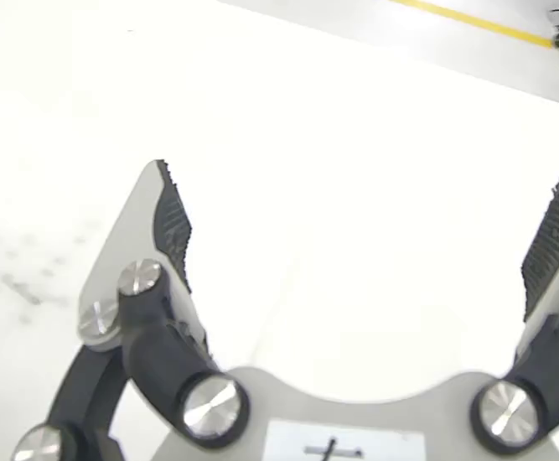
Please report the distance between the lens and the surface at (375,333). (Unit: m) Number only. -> 0.272
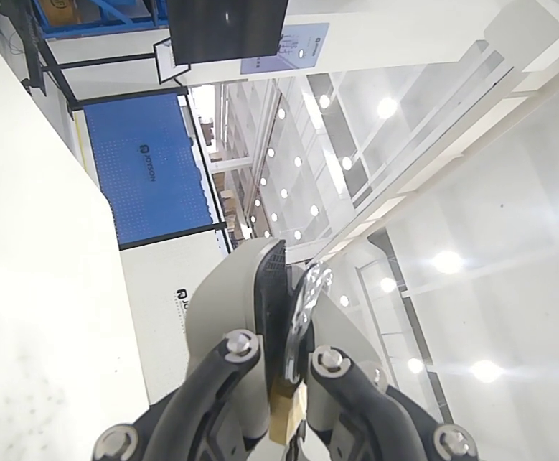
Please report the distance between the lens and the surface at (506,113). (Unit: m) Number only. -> 4.206
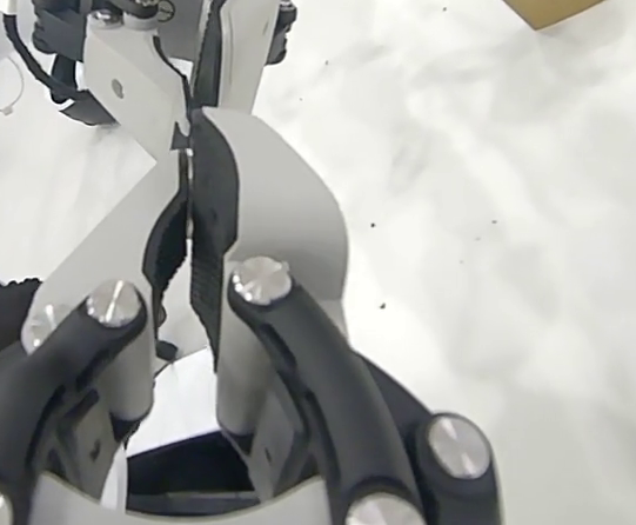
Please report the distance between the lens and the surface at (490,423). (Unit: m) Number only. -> 0.244
